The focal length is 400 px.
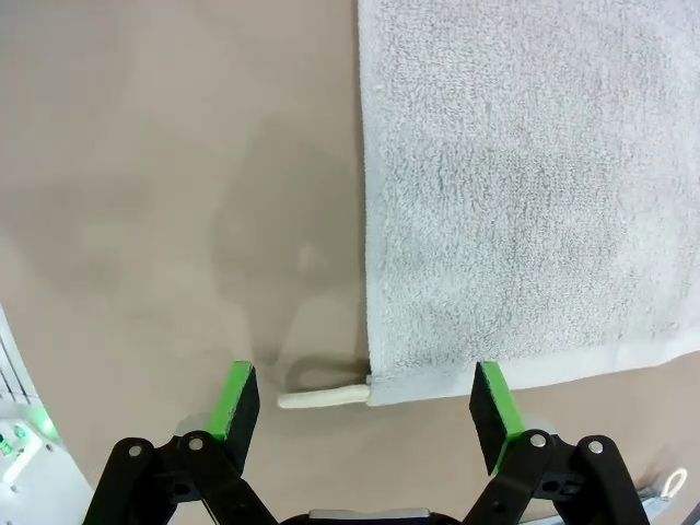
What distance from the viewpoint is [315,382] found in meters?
0.161

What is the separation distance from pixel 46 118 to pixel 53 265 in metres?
0.062

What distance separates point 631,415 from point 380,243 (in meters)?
0.191

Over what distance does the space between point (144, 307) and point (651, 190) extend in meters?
0.219

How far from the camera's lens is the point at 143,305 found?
0.145m

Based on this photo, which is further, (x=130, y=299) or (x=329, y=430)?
(x=329, y=430)

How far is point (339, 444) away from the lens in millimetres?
175

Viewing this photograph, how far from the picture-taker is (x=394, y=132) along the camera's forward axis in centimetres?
12.5

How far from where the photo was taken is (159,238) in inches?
5.34

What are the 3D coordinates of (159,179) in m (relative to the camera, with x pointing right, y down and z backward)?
(-0.068, -0.032, -0.128)

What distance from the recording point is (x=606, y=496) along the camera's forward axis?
6.9cm

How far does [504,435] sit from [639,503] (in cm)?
4.5

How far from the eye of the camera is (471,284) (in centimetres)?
14.7

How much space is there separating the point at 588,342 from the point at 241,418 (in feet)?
0.503

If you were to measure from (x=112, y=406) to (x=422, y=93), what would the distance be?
0.642 ft

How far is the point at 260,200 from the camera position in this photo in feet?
0.434

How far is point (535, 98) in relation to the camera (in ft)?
0.399

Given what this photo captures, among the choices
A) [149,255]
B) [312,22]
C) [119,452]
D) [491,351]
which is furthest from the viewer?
[491,351]

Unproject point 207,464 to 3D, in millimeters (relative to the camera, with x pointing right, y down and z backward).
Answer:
(-36, 49, -87)

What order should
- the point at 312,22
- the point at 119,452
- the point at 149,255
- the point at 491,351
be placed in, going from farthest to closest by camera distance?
the point at 491,351 → the point at 149,255 → the point at 312,22 → the point at 119,452

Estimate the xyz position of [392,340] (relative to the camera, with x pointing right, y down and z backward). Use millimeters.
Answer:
(16, 28, -155)

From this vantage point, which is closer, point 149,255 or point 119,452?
point 119,452
